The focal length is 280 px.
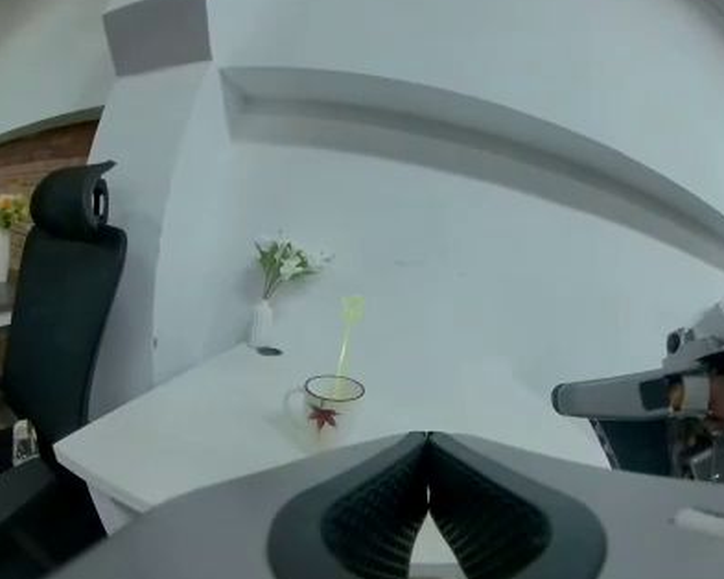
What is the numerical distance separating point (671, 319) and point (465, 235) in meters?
0.913

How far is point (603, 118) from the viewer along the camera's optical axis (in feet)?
1.671

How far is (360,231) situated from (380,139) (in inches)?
10.68

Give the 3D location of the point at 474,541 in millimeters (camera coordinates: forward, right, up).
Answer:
(64, 31, -80)

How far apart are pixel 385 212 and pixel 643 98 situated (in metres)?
0.907

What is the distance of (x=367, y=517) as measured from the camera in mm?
63

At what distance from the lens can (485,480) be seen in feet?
0.204

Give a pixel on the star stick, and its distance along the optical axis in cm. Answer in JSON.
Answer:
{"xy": [347, 329], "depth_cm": 76.7}

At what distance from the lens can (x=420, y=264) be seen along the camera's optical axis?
742 mm

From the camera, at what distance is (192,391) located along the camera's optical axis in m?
0.445

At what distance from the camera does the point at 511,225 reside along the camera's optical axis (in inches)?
27.88

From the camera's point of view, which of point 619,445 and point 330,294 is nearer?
point 619,445

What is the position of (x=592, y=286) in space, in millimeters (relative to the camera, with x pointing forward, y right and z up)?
(686, 717, 12)

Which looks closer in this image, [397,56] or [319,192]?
[397,56]

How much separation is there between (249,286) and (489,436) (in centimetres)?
70.7

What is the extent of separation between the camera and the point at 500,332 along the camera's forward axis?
72.8cm

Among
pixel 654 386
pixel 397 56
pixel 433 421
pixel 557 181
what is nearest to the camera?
pixel 654 386

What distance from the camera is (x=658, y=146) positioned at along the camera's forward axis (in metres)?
0.488
